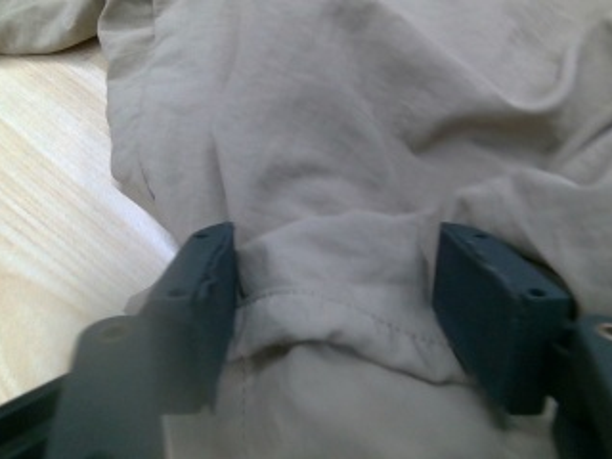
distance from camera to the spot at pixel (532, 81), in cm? 11.9 cm
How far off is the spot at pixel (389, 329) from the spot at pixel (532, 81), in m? 0.084 m
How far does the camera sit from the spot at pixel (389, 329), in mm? 92 mm
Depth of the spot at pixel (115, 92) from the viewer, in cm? 15.7 cm
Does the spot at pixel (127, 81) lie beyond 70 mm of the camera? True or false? true
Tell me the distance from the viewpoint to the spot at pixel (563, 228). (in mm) 99 mm
